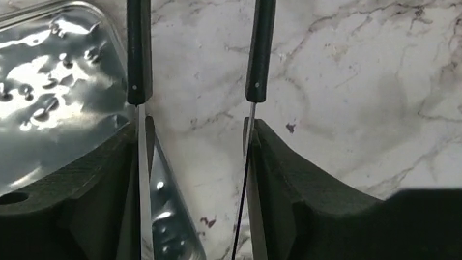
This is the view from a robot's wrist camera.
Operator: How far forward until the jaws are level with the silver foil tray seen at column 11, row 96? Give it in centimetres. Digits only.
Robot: 3.7
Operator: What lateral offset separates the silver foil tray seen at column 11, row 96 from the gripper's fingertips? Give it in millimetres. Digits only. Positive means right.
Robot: -99
